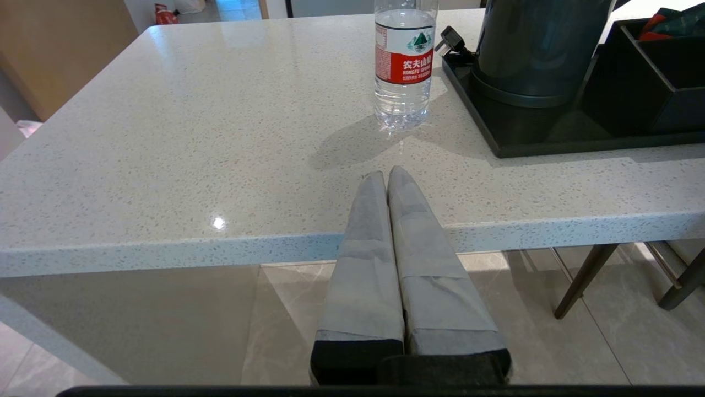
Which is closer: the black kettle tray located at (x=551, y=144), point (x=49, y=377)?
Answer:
the black kettle tray located at (x=551, y=144)
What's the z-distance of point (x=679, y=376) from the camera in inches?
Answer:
40.9 inches
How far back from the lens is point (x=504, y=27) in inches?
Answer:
16.4 inches
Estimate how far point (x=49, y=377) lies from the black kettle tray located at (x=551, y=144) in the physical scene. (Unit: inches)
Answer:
57.3 inches
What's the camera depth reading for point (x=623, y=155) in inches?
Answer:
15.2 inches
